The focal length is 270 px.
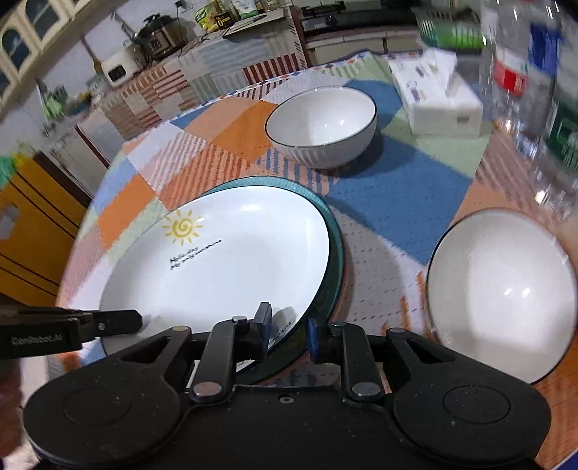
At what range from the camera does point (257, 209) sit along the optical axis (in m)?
0.222

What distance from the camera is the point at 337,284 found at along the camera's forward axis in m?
0.160

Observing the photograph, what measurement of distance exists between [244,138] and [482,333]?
37.5cm

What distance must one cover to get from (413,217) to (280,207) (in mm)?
120

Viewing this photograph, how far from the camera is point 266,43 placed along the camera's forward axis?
0.886 meters

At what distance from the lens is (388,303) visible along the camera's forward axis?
0.197 meters

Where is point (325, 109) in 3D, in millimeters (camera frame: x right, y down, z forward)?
(46, -168, 286)

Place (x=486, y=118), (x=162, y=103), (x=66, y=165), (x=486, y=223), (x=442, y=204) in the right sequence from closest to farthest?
(x=486, y=223) < (x=442, y=204) < (x=486, y=118) < (x=162, y=103) < (x=66, y=165)

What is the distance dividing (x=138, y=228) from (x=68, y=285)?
0.189 meters

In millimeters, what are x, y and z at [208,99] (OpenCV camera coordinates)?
(-371, -736, 1116)

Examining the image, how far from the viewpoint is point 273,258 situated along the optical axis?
0.199m

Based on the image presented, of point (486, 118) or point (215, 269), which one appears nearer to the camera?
point (215, 269)

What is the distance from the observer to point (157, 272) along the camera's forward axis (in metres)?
0.246

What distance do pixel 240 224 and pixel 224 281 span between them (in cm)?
5.2

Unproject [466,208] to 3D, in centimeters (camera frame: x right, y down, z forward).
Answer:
(16.8, -4.1, 21.1)

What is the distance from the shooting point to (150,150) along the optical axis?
0.471 meters

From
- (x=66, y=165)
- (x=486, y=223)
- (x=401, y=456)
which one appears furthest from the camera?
(x=66, y=165)

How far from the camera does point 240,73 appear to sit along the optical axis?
1.009 m

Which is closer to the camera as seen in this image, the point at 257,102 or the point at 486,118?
the point at 486,118

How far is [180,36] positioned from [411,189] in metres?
1.524

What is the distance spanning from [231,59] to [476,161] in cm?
112.1

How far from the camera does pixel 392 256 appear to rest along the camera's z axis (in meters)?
0.215
